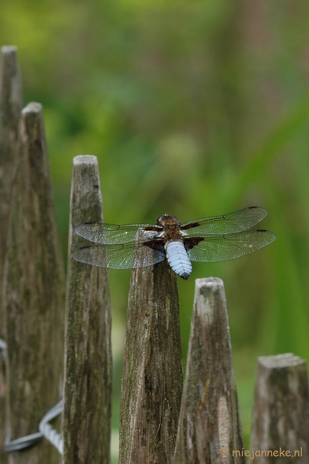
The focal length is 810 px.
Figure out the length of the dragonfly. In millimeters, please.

70 millimeters

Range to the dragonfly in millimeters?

278 millimeters

